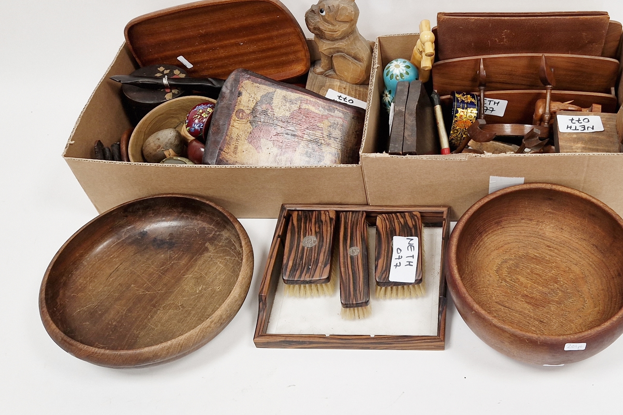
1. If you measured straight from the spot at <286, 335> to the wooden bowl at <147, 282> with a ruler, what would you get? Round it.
21 cm
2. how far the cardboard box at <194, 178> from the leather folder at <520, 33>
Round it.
49 cm
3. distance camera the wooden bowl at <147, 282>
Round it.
108 cm
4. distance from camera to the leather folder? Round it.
111 cm
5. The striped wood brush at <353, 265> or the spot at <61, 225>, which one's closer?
The striped wood brush at <353, 265>
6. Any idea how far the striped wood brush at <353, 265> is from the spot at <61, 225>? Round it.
47 cm
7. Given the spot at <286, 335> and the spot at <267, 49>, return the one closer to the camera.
The spot at <286, 335>
